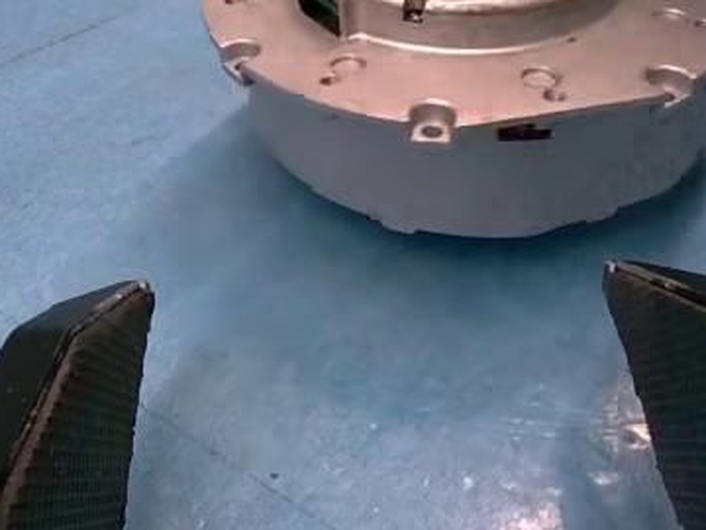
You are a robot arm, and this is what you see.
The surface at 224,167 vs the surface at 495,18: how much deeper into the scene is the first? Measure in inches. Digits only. 1.6
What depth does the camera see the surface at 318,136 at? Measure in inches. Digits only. 4.8
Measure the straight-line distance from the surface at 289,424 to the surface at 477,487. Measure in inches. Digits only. 1.1
